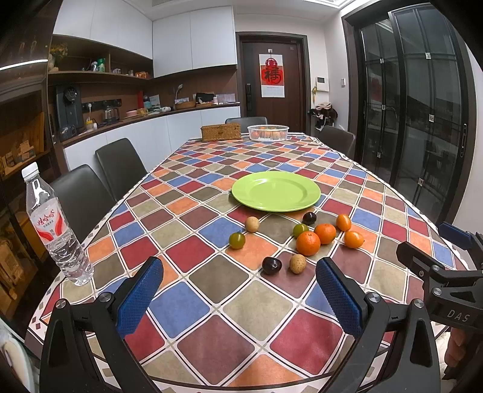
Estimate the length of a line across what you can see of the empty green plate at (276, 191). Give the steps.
Real size ≈ 22.0 cm
Edge pixels: (231, 191), (320, 191)
Apparent size = 320 - 231 = 89 px
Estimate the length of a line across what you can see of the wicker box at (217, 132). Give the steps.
Real size ≈ 24.7 cm
Edge pixels: (201, 134), (240, 130)
Apparent size = √((240 - 201)² + (134 - 130)²) = 39 px
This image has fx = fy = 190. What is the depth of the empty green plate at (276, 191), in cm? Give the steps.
Distance from the camera = focal length · real size / apparent size = 190 · 22.0 / 89 = 47.0 cm
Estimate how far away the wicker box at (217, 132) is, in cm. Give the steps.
Distance from the camera = focal length · real size / apparent size = 190 · 24.7 / 39 = 120.3 cm
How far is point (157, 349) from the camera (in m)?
0.155
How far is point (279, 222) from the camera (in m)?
0.361
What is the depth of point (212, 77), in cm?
197.2
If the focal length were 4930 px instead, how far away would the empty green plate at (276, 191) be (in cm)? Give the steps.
Distance from the camera = focal length · real size / apparent size = 4930 · 22.0 / 89 = 1218.7 cm
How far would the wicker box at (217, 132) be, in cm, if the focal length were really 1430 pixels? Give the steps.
Distance from the camera = focal length · real size / apparent size = 1430 · 24.7 / 39 = 905.7 cm
